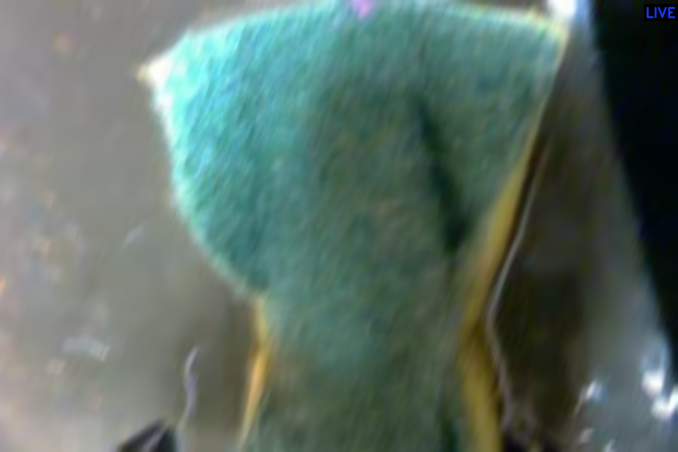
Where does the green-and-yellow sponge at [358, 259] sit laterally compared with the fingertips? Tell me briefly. Approximately 3 mm right.
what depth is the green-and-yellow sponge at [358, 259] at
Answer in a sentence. The green-and-yellow sponge at [358, 259] sits about 76 mm away.
